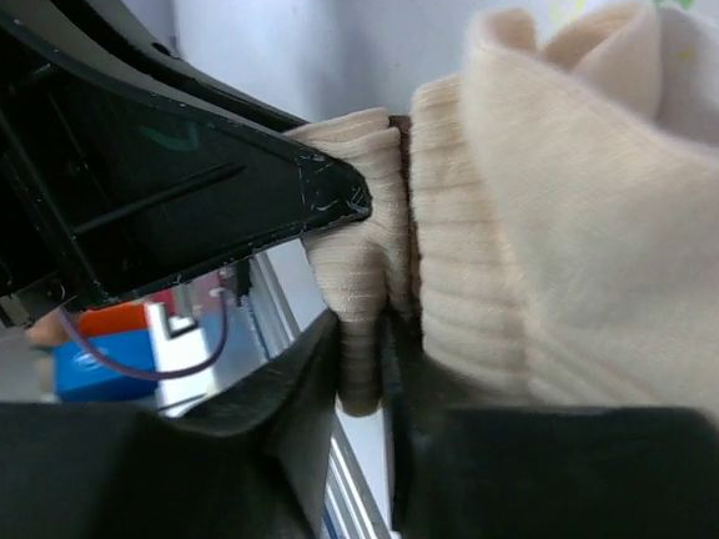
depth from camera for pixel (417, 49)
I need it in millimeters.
126 mm
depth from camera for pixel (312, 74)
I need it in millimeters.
198 mm
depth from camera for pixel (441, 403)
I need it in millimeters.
78 mm
